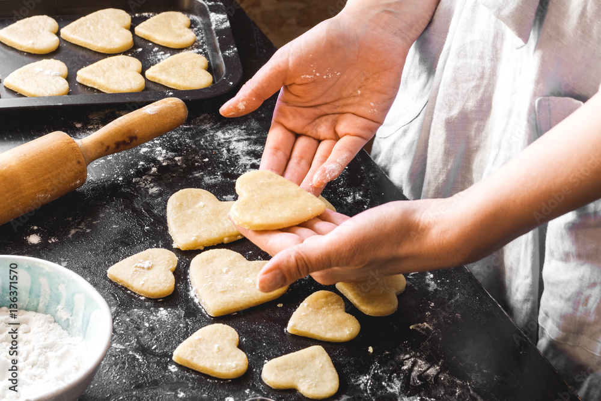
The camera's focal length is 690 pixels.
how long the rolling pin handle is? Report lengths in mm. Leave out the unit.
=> 85
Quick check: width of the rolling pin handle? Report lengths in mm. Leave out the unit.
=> 25
